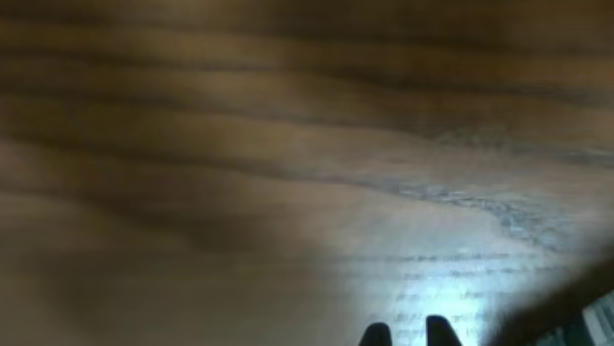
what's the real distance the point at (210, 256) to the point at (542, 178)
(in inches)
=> Roughly 3.5 inches in a straight line.
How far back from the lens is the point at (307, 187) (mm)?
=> Depth: 147 millimeters.
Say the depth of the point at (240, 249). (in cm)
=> Roughly 15.7 centimeters from the viewpoint.
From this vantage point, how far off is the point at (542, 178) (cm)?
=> 12.9 centimeters from the camera.
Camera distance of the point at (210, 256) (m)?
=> The point at (210, 256) sits about 0.161 meters away.
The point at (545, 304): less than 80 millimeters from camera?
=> no
